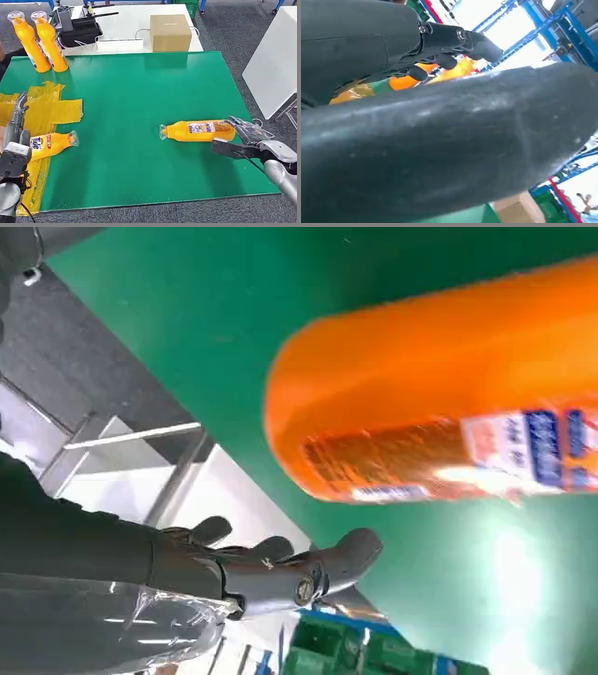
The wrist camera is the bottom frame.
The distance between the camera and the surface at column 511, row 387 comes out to 12.4 cm.
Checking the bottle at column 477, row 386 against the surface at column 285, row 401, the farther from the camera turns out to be the surface at column 285, row 401.
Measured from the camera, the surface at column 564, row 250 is 15.0 cm away.
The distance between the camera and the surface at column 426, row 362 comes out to 13.3 cm.
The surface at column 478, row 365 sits 12.7 cm from the camera.
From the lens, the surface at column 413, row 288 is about 17.5 cm away.
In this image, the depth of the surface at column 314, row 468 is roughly 16.6 cm.
